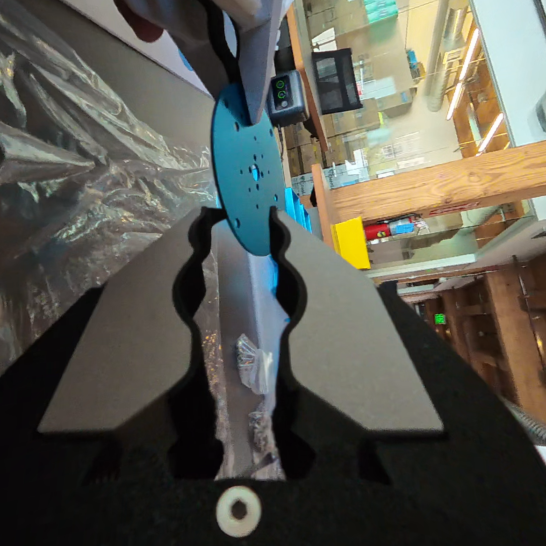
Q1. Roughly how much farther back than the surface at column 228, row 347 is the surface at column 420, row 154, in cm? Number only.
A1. 400.1

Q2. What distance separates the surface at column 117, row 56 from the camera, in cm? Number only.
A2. 20.0

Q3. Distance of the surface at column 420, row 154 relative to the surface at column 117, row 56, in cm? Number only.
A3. 460.5

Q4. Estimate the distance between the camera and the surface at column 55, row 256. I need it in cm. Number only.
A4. 13.9

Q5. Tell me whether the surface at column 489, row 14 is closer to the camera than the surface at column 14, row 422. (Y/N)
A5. N

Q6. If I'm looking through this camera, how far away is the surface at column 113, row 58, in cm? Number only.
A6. 19.5

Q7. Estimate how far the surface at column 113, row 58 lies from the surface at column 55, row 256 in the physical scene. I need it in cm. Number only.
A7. 12.6

